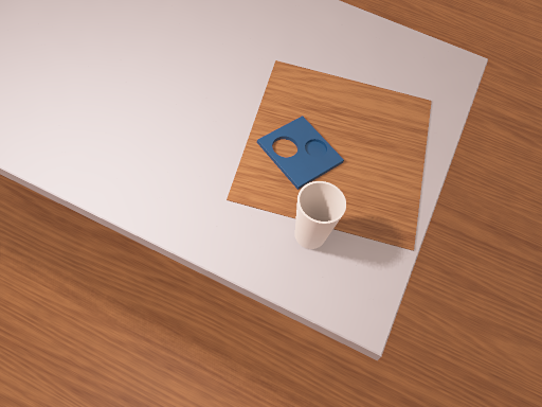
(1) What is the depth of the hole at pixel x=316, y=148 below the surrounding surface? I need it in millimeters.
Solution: 7 millimetres
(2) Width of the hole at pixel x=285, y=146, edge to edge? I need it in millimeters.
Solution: 46 millimetres
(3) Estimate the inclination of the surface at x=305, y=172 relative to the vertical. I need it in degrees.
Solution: 90 degrees
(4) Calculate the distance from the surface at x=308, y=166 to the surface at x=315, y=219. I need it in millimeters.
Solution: 106 millimetres
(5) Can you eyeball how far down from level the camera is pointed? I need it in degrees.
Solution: 58 degrees
